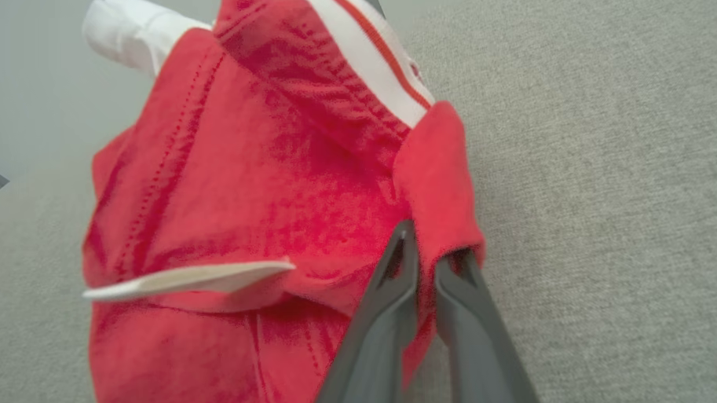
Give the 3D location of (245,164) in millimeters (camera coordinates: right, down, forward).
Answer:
(-36, -12, 130)

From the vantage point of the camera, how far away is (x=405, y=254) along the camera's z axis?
88 millimetres

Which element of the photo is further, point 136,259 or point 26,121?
point 26,121

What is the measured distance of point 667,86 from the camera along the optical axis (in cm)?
14.9

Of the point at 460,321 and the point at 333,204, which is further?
the point at 333,204

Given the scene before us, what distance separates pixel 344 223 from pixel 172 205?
0.058 metres

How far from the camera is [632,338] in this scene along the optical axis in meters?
0.103

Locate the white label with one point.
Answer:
[192, 278]

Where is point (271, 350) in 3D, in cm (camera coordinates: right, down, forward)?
(-2.6, 4.6, 12.3)

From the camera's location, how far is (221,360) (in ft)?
0.414

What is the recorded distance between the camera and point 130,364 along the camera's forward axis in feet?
0.431

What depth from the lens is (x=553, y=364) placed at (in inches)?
4.30

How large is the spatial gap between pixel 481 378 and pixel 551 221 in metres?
0.097

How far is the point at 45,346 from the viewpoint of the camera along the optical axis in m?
0.234

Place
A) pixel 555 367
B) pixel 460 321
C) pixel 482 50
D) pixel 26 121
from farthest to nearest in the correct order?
pixel 26 121 → pixel 482 50 → pixel 555 367 → pixel 460 321

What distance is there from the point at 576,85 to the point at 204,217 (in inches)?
6.72

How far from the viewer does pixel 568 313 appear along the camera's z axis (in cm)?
11.5

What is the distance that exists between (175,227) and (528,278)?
118 mm
